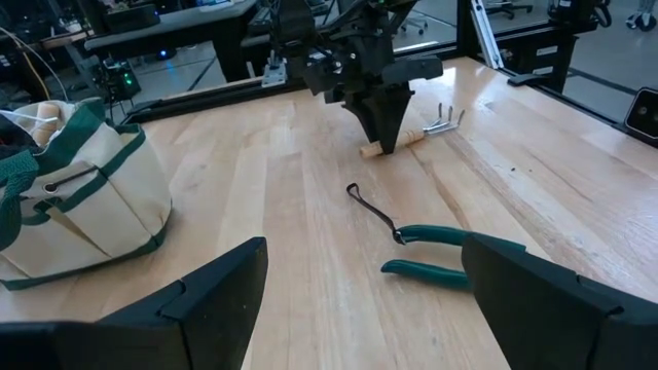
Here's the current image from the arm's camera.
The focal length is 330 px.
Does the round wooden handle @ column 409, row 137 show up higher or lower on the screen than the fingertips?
higher

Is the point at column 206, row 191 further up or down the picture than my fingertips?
up

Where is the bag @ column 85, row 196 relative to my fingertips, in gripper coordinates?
left: 0.208 m, then down: 0.041 m, then forward: 0.149 m

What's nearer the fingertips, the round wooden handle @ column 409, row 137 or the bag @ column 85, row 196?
bag

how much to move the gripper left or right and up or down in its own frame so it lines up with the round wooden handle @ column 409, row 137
right: 0.090 m, then down: 0.030 m

